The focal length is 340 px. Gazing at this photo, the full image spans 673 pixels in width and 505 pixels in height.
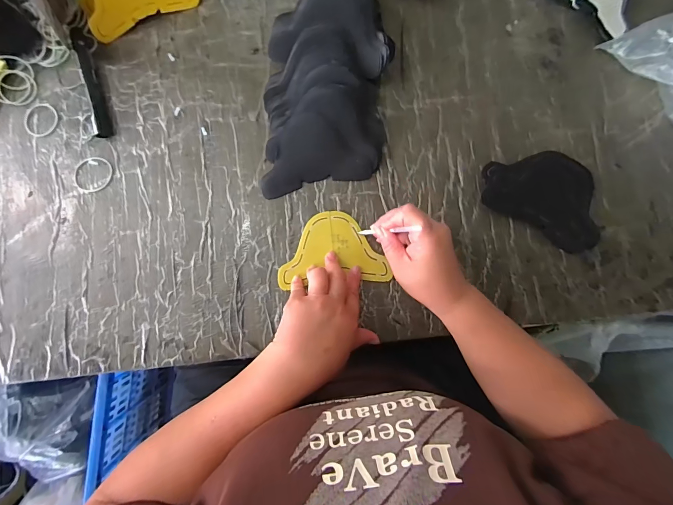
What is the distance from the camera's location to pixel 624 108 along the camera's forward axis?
0.469 metres

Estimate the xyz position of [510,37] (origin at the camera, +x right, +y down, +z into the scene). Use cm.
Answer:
(23.7, -29.3, 47.1)

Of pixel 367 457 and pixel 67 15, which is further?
pixel 67 15

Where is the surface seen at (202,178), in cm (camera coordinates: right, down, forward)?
(-17.1, -9.4, 43.2)

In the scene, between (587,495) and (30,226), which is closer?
(587,495)

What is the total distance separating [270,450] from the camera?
28.5 cm

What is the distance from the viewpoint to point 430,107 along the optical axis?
1.497 feet

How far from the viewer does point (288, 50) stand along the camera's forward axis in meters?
0.420

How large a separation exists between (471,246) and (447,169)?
0.103 meters

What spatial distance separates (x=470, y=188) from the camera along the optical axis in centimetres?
45.0

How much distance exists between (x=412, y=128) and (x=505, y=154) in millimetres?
126

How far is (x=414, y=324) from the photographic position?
43.0 cm

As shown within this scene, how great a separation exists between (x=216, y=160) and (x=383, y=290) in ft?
0.885

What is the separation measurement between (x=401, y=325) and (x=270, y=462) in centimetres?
21.8

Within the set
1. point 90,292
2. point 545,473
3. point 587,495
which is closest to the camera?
point 587,495

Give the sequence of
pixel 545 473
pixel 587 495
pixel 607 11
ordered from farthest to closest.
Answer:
1. pixel 607 11
2. pixel 545 473
3. pixel 587 495

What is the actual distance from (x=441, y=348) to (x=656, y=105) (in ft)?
1.426

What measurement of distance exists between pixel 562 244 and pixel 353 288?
0.271 metres

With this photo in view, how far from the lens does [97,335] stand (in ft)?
1.322

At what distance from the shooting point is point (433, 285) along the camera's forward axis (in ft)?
1.179

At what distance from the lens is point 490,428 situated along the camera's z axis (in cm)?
29.4

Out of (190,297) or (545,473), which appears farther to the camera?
(190,297)

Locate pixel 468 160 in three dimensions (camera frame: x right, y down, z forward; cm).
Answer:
(17.1, -12.0, 45.4)
